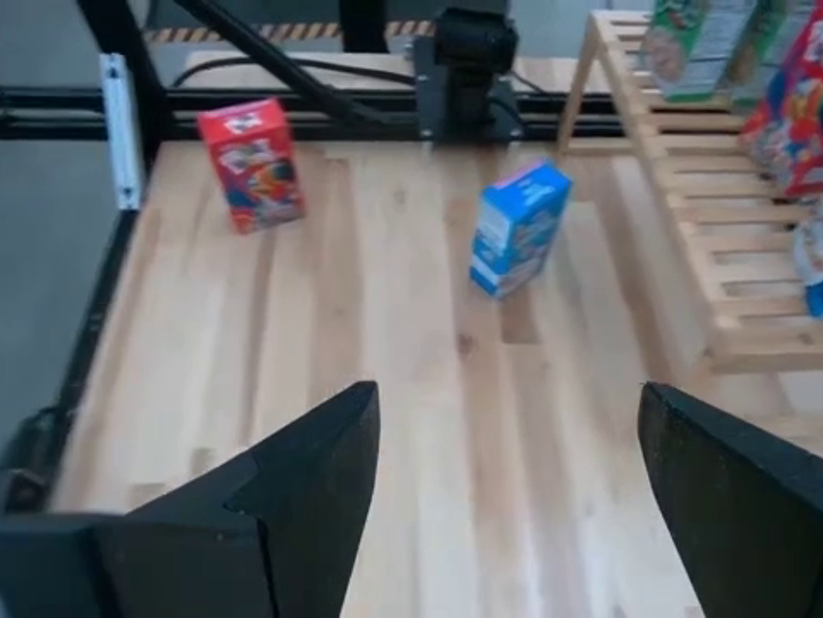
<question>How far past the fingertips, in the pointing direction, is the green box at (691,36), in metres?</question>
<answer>0.395 m from the fingertips.</answer>
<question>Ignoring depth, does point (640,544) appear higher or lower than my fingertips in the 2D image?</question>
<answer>Point (640,544) is lower in the 2D image.</answer>
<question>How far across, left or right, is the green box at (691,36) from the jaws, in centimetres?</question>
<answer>17.6 cm right, roughly.</answer>
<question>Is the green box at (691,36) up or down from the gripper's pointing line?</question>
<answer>The gripper should go up.</answer>
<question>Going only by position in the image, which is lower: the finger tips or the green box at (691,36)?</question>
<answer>In the image, the finger tips appear lower than the green box at (691,36).</answer>
